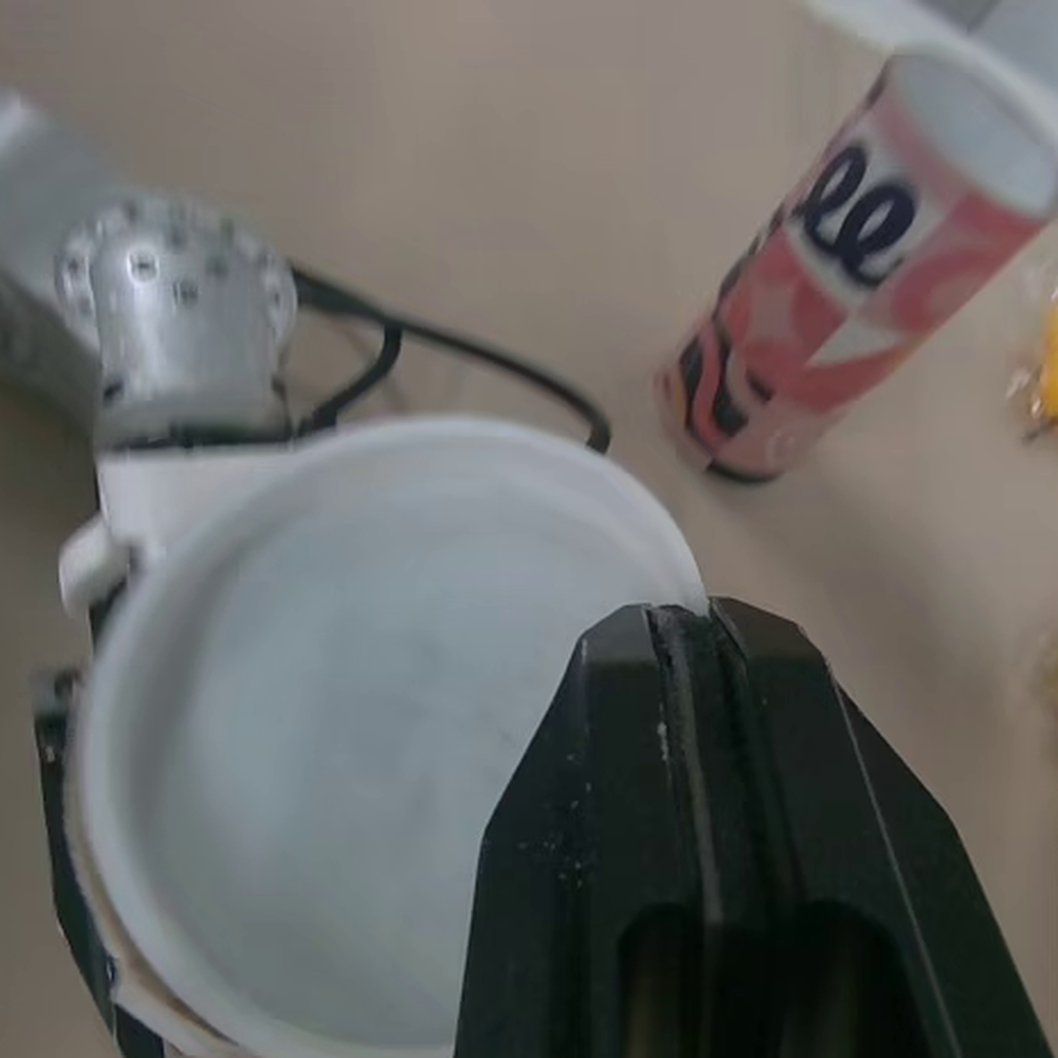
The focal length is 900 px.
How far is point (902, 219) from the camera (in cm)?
26.3
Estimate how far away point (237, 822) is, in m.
0.09
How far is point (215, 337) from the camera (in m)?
0.22
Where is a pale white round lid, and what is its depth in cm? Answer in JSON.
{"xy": [321, 688], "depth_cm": 10.1}
